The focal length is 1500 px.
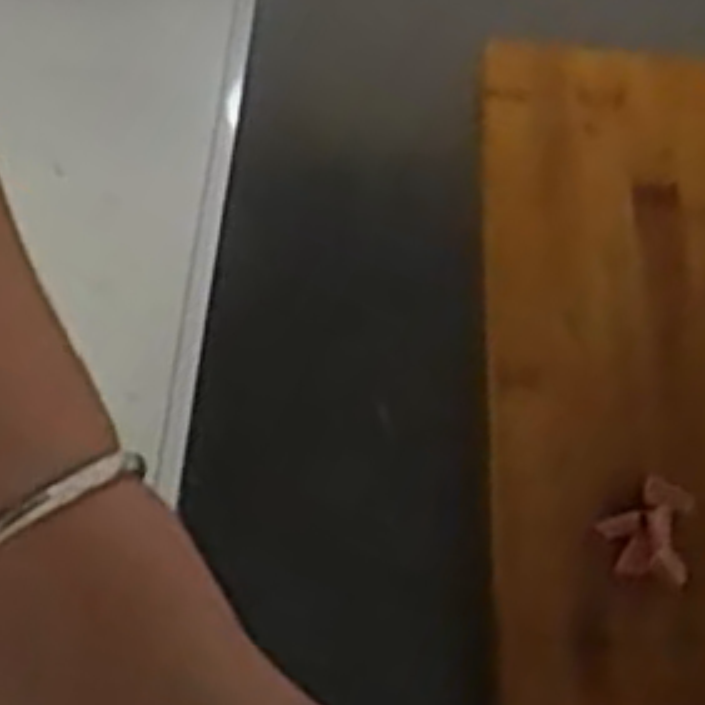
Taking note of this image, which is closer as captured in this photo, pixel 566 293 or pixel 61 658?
pixel 61 658

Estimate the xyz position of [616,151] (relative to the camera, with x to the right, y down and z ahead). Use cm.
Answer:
(10.3, -7.9, 58.7)

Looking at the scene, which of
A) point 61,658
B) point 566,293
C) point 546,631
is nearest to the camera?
point 61,658

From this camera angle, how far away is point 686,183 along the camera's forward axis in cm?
57.5

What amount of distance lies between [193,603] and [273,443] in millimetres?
242

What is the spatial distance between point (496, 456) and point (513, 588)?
0.152 feet

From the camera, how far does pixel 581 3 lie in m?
0.70

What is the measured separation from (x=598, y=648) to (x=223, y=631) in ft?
0.69

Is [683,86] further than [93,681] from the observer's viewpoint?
Yes

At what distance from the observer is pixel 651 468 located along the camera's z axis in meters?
0.51

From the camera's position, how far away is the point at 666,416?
0.52m

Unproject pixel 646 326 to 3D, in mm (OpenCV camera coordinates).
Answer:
(106, -10, 537)

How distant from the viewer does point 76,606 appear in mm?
301

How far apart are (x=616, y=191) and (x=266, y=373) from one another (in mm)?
151

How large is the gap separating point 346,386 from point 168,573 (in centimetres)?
24.7

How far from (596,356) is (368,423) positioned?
8.5cm

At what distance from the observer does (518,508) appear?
51.1 cm

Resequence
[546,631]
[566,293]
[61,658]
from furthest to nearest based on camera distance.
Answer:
[566,293] → [546,631] → [61,658]

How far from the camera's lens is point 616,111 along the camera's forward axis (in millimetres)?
594

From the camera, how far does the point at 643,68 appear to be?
0.59 meters

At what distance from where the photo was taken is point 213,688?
30.7cm

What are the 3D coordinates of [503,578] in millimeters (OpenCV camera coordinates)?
(51, 77, 506)

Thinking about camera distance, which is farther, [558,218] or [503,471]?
[558,218]
